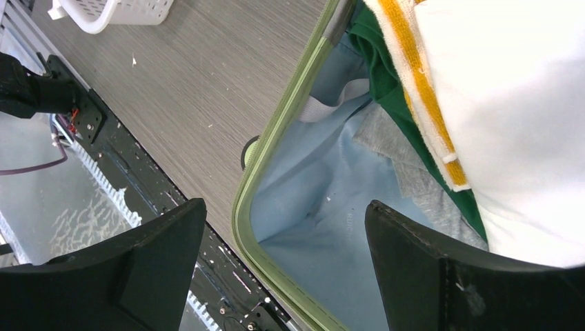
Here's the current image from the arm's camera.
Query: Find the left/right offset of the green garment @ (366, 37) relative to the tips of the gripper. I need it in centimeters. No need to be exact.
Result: 6cm to the right
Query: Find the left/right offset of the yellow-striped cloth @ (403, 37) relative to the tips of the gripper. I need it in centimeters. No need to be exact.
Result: 7cm to the right
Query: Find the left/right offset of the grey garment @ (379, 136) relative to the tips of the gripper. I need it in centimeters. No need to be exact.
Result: 8cm to the right
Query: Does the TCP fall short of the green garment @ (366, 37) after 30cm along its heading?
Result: no
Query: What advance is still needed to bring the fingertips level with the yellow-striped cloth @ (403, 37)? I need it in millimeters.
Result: 95mm
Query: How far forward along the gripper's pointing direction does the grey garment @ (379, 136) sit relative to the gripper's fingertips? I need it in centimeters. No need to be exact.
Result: 11cm
